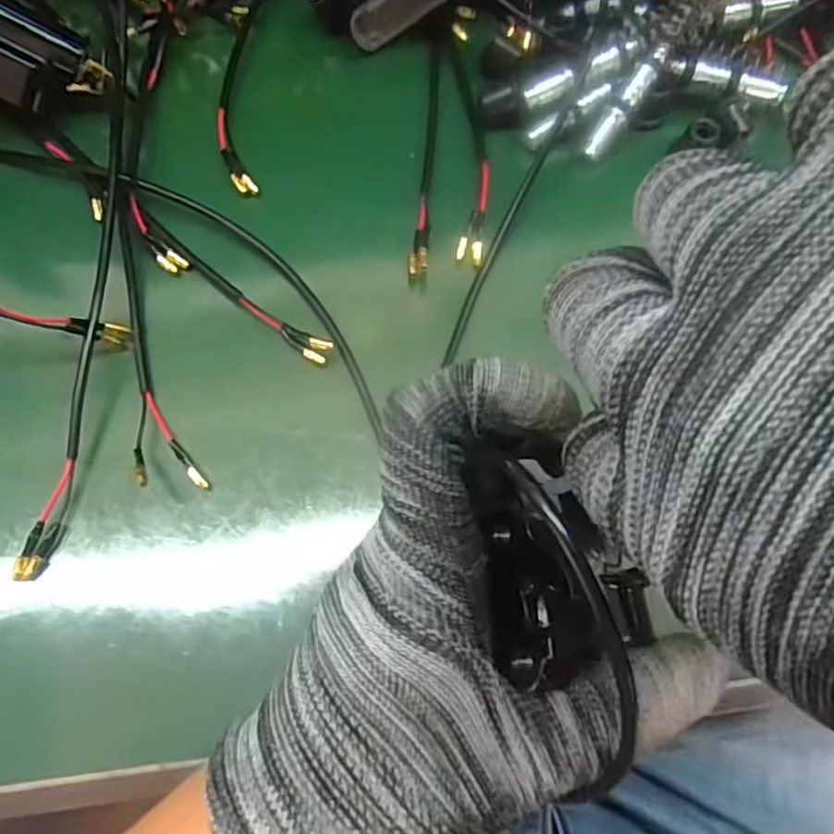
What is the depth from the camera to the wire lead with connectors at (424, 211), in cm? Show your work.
Edge pixels: (440, 43), (415, 282)
Actual size parallel to the image plane ≈ 10.3 cm
Size in pixels = √((440 - 415)² + (282 - 43)²) = 240 px
Focal length ≈ 690 px
Distance = focal length × actual size / size in pixels = 690 × 10.3 / 240 = 29.6 cm
